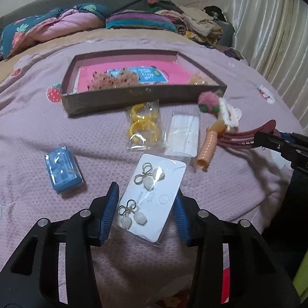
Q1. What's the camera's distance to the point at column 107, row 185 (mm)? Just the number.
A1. 143

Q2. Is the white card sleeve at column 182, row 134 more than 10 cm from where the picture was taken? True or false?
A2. true

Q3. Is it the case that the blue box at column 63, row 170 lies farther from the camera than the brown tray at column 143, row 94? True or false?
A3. false

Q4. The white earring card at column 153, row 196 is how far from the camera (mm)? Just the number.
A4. 110

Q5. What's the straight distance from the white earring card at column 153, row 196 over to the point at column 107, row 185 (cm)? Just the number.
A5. 5.8

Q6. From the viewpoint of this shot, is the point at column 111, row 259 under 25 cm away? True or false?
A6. true

